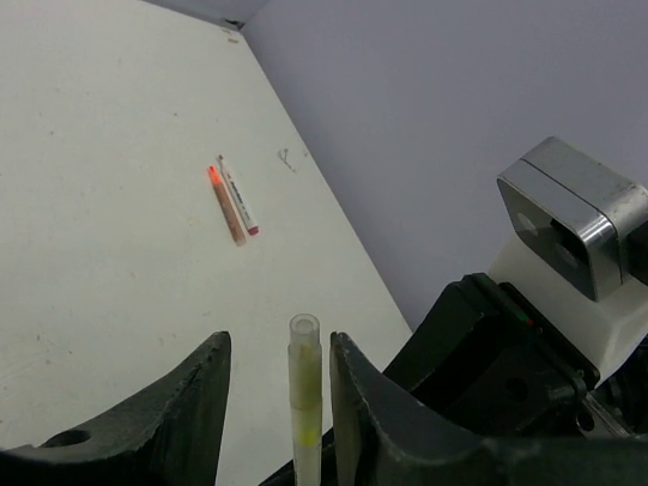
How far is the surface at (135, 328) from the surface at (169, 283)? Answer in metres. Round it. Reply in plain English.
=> The actual distance between the surface at (135, 328) and the surface at (169, 283) is close to 0.06 m.
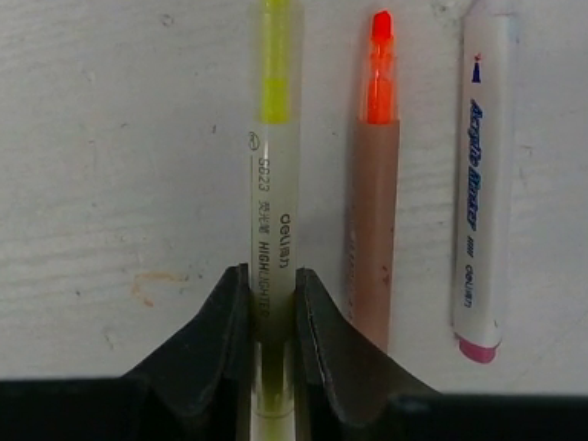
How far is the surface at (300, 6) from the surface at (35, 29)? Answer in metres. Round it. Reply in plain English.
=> The actual distance between the surface at (300, 6) and the surface at (35, 29) is close to 0.07 m.
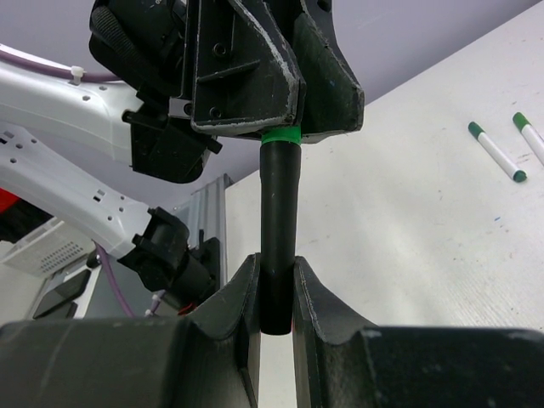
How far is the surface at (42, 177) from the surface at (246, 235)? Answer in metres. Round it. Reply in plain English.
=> The actual distance between the surface at (42, 177) and the surface at (246, 235) is close to 0.30 m.
